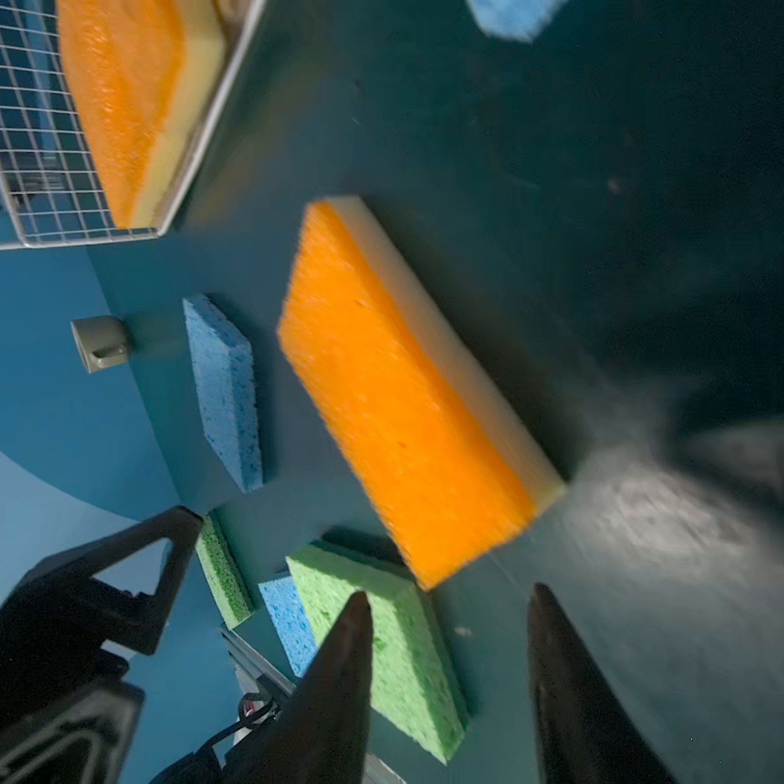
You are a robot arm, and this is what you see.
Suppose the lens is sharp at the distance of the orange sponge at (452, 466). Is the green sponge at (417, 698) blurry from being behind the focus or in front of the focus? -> Behind the focus.
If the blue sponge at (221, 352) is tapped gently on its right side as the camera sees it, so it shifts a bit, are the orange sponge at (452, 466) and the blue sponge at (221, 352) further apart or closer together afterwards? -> Further apart.
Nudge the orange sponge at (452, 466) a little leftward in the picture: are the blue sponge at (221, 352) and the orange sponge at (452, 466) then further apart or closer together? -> Closer together.
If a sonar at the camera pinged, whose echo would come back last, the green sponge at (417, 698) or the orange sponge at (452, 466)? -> The green sponge.
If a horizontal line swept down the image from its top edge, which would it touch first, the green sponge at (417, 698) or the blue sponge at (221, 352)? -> The blue sponge.
